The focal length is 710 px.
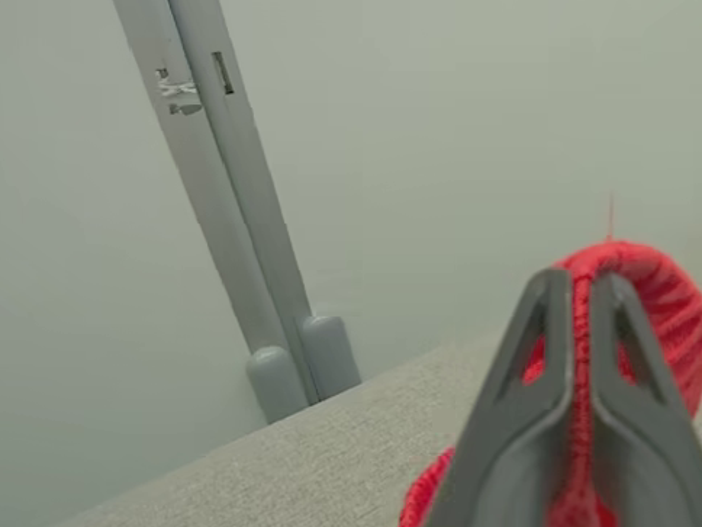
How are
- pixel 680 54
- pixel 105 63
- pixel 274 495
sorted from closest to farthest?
pixel 274 495 → pixel 105 63 → pixel 680 54

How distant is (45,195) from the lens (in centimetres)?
57.3

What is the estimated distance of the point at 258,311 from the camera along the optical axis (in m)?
0.667

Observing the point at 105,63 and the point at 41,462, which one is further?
the point at 41,462

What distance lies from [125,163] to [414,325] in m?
0.311

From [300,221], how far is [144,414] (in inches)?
8.18

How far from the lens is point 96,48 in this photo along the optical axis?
54.6 centimetres

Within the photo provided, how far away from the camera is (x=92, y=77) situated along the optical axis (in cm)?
55.1

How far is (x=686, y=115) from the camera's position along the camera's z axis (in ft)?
2.517

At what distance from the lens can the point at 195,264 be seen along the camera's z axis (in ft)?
2.061

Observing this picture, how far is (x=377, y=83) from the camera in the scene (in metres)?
0.631

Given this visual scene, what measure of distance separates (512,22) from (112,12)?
330 millimetres

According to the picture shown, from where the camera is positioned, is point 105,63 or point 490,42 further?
point 490,42

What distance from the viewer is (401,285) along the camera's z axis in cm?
72.1

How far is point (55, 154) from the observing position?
0.564 m

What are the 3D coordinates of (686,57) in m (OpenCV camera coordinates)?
(0.372, -0.235, 0.736)

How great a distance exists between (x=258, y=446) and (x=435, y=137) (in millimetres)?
373

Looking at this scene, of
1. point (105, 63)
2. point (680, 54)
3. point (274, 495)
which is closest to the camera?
point (274, 495)

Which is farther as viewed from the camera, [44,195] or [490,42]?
[490,42]

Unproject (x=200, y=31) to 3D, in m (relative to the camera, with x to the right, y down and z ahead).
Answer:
(-0.107, -0.173, 0.572)

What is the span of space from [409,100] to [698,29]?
35.7 cm

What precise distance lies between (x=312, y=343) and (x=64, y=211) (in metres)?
0.231

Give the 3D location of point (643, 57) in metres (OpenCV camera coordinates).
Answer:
(0.309, -0.224, 0.714)
